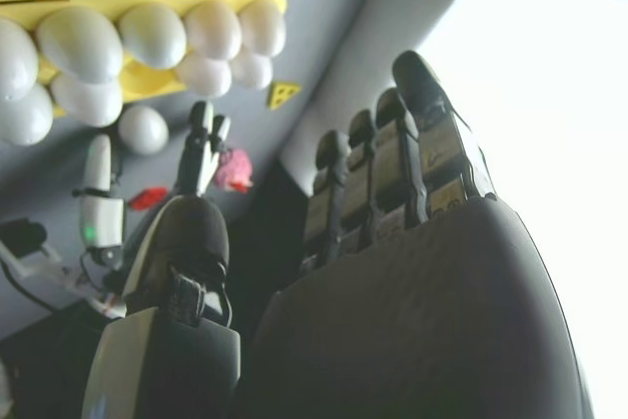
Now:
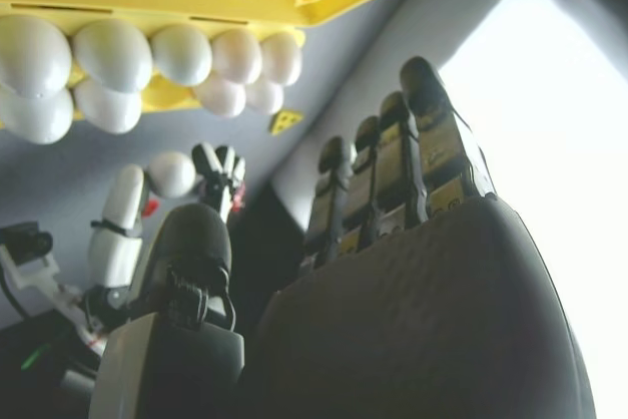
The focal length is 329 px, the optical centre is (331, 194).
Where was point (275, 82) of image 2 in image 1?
[261, 54]
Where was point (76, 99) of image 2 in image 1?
[54, 96]
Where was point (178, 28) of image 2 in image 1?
[145, 8]
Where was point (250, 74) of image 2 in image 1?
[230, 49]
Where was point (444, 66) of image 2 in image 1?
[442, 19]
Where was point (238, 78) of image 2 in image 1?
[218, 55]
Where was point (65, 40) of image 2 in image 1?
[27, 35]
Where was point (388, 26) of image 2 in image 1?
out of view
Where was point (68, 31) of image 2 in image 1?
[28, 25]
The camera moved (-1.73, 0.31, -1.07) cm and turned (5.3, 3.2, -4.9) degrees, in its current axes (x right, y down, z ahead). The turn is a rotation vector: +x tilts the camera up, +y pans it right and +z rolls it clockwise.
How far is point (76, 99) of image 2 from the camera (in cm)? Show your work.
Match in image 1: (54, 96)
Lens distortion: small
Without the rotation = (54, 96) rotated by (-5.3, -3.2, 4.9) degrees = (38, 100)
Shift in x = 38 − 76 = -38 px
Pixels from centre = 38 − 331 = -293 px
Depth = (focal length × move right − pixels from centre × move ahead) / shift = (329 × (-1.73) − (-293) × (-1.07)) / (-38) = (-569.17 − 313.51) / (-38) = -882.68 / (-38) = 23.2 cm
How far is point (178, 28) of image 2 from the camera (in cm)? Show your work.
Match in image 1: (145, 8)
Lens distortion: small
Without the rotation = (145, 8) rotated by (-5.3, -3.2, 4.9) degrees = (145, 26)
Shift in x = 145 − 178 = -33 px
Pixels from centre = 145 − 331 = -186 px
Depth = (focal length × move right − pixels from centre × move ahead) / shift = (329 × (-1.73) − (-186) × (-1.07)) / (-33) = (-569.17 − 199.02) / (-33) = -768.19 / (-33) = 23.3 cm
